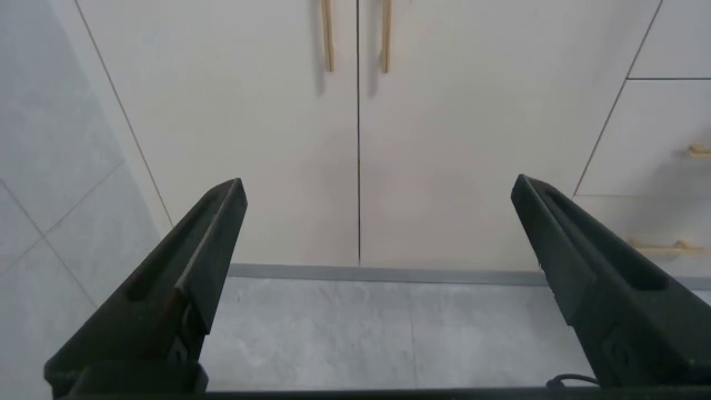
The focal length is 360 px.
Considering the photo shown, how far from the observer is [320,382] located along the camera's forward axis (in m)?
0.75

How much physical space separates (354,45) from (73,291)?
0.58m

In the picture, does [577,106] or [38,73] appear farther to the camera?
[577,106]

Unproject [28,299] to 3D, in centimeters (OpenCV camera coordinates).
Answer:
(-44.2, 12.9, 47.2)

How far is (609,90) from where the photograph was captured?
565 millimetres

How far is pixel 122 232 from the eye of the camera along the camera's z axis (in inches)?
26.01

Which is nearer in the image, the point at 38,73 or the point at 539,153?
the point at 38,73

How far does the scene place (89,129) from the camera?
575 millimetres

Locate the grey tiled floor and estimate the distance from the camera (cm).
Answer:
[356,332], 84.2 cm

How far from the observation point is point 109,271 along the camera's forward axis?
0.62 metres

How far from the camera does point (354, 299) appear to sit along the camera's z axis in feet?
2.98

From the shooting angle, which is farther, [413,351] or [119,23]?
[413,351]

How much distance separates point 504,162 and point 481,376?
18.04 inches

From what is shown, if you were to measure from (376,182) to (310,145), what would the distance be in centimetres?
14.7

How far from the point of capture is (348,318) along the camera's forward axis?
34.18 inches

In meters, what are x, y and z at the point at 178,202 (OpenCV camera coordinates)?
(-0.366, -0.003, 0.733)

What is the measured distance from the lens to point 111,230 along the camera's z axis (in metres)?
0.63

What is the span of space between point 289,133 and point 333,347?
0.49 m
